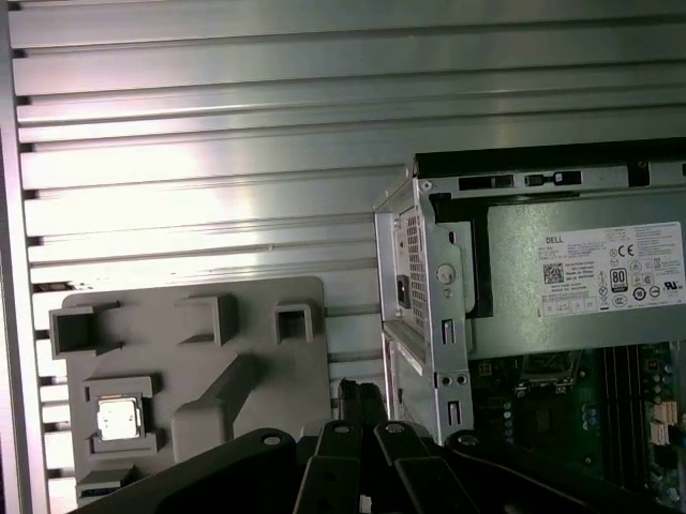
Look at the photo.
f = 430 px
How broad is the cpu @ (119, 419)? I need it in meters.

0.04m

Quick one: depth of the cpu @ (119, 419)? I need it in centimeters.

34cm

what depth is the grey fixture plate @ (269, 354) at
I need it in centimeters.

36cm

